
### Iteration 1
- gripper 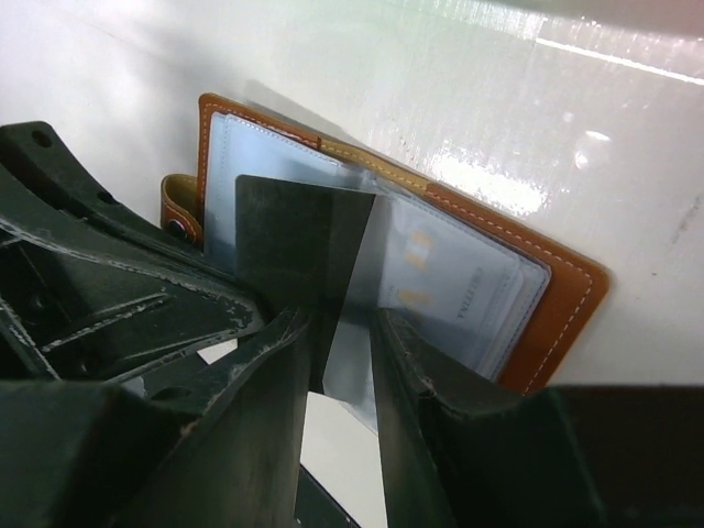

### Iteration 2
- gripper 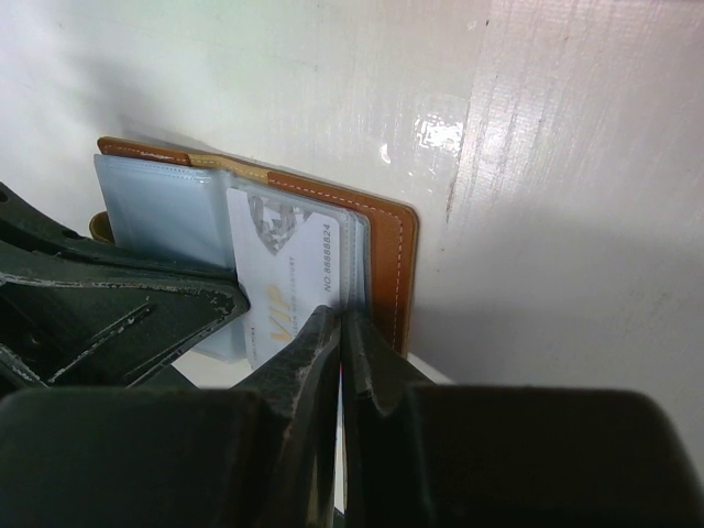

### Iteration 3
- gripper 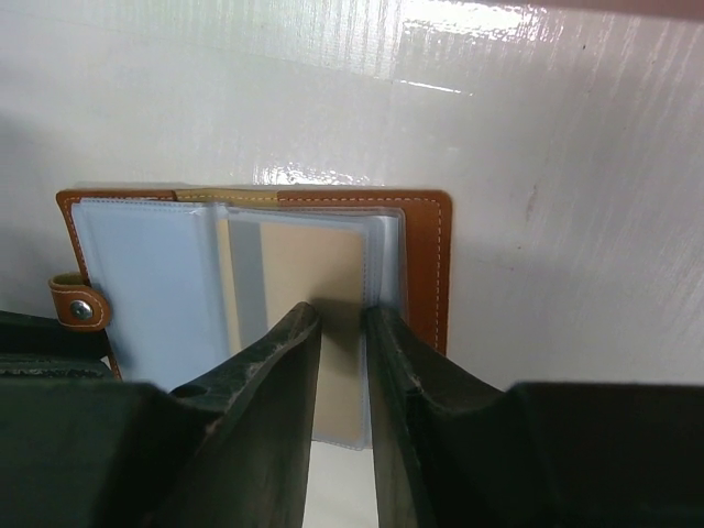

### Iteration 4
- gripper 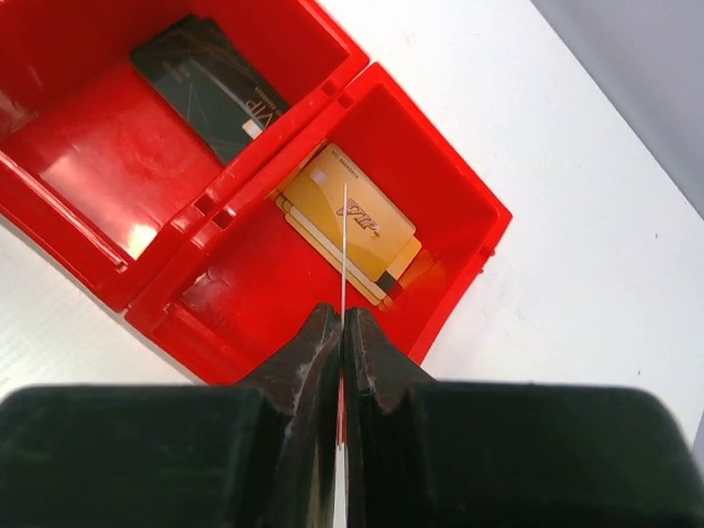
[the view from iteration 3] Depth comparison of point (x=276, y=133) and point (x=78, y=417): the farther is point (x=276, y=133).
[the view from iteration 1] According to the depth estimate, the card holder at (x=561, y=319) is 12 cm from the camera.
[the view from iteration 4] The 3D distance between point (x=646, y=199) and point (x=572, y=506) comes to 51 cm.
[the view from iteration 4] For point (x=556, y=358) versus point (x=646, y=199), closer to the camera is point (x=556, y=358).
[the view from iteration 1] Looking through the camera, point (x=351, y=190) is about 14 cm away.
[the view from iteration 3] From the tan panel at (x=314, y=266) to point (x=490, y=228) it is 6 cm.
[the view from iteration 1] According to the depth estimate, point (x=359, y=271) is 15 cm from the camera.
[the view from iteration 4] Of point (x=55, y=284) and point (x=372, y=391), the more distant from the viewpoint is point (x=55, y=284).
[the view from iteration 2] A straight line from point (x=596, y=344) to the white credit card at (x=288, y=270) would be 10 cm long.
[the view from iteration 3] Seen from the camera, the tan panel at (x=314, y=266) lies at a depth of 15 cm.
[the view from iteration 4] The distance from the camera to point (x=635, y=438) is 3 cm.
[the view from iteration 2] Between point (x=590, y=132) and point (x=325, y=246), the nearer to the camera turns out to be point (x=590, y=132).
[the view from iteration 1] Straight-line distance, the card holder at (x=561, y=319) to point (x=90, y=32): 30 cm.
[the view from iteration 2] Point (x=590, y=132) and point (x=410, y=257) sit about 6 cm from each other.
